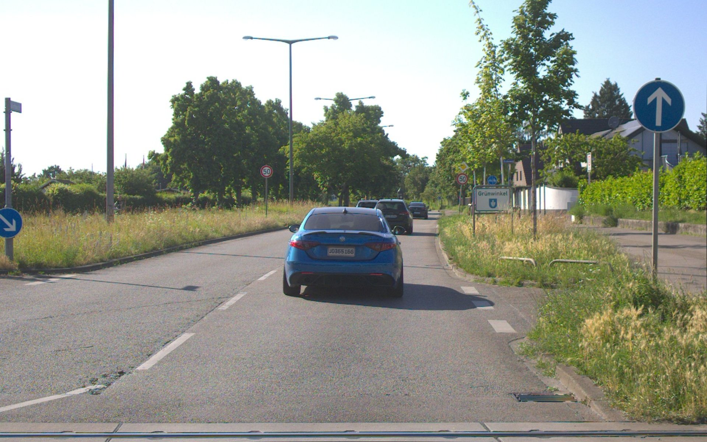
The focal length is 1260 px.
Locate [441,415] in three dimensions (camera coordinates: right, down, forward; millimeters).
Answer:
(682, 1486, 9490)

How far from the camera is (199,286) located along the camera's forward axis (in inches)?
857

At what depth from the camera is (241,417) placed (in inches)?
366

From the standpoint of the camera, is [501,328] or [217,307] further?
[217,307]

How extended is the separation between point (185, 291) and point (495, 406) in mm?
11554

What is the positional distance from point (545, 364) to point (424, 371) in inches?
60.2

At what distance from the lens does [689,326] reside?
12932 millimetres

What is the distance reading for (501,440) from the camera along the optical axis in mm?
8520

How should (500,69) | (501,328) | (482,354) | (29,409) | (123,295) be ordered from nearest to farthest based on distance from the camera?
(29,409)
(482,354)
(501,328)
(123,295)
(500,69)

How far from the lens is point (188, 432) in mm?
8689

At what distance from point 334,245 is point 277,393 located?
26.8ft

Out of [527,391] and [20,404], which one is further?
[527,391]

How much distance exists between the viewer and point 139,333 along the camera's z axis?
14733 mm

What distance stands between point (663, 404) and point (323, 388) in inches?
113

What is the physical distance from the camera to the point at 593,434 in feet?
28.9

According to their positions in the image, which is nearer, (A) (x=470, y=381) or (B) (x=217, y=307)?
(A) (x=470, y=381)

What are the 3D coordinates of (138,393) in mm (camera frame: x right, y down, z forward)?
(-1724, 1427, 10230)

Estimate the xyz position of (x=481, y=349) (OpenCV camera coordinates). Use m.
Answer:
(1.42, 1.44, 13.73)

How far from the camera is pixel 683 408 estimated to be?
30.6 ft

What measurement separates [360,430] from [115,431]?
1.71m

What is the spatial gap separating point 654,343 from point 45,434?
5302mm

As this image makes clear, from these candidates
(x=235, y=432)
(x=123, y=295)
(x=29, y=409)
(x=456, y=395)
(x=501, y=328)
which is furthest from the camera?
(x=123, y=295)

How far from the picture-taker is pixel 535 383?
1127 cm
